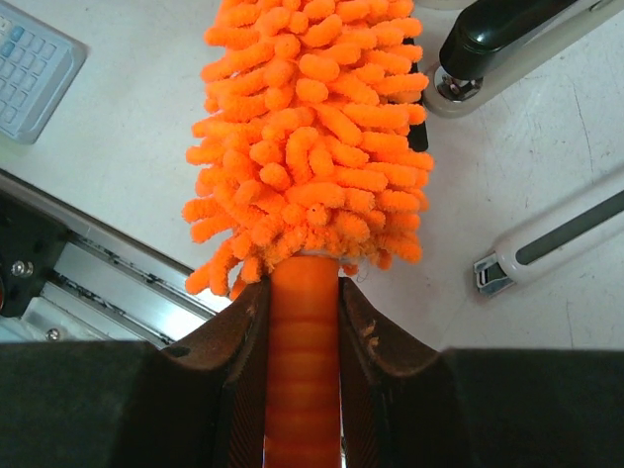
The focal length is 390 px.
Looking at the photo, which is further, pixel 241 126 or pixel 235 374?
pixel 241 126

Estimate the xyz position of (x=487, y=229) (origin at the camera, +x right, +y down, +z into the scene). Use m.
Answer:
(0.102, -0.003, 0.226)

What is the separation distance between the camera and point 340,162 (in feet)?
0.43

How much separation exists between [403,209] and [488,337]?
130 millimetres

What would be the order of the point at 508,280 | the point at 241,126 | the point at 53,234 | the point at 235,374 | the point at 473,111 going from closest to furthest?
1. the point at 235,374
2. the point at 241,126
3. the point at 508,280
4. the point at 473,111
5. the point at 53,234

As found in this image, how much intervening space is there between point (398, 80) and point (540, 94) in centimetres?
13.7

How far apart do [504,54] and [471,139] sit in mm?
53

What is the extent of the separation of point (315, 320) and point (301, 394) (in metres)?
0.02

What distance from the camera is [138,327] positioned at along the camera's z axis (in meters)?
0.25

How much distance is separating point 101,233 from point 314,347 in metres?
0.21

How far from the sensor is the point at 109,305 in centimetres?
25.7

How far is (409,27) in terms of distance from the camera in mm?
152

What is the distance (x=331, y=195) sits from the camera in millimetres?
122

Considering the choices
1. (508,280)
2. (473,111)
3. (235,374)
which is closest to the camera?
(235,374)

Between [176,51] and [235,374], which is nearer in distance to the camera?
[235,374]

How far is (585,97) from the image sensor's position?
228 millimetres

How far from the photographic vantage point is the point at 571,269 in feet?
0.71

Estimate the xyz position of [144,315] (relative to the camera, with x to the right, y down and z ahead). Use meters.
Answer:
(-0.108, 0.053, 0.252)

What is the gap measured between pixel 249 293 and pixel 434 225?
14.7 cm

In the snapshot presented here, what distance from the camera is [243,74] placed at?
0.488ft

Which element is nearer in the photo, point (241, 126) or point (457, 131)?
point (241, 126)

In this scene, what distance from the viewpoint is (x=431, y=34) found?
248 millimetres

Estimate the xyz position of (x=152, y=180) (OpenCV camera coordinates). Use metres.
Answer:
(-0.108, -0.036, 0.265)
